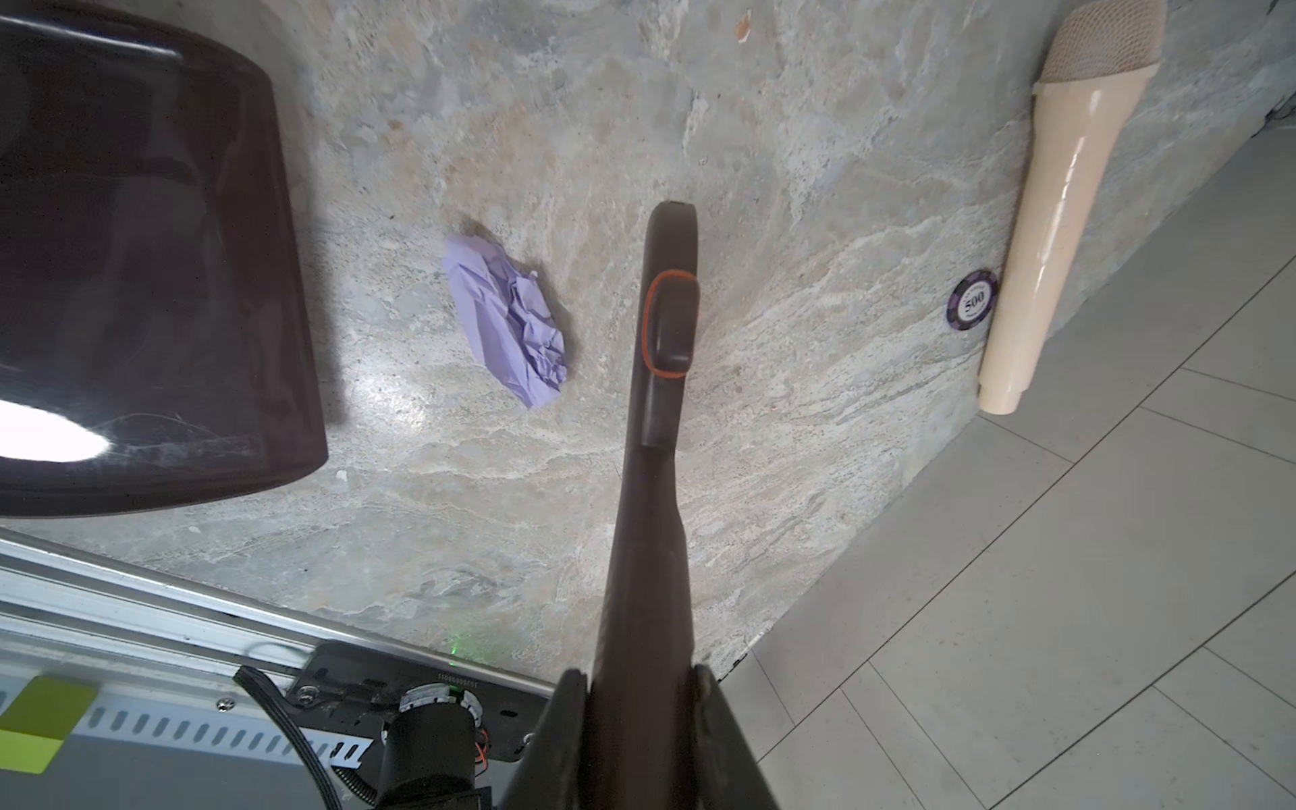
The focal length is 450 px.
Could you work out the distance between the lilac paper scrap at x=515, y=339 and the beige toy microphone at x=1100, y=65? (in centimeters) -> 33.2 cm
Exceeds 9.2 cm in width: the lilac paper scrap at x=515, y=339? -> no
Looking at this photo, what's the depth of the beige toy microphone at x=1100, y=65? (in centimeters) -> 23.6 cm
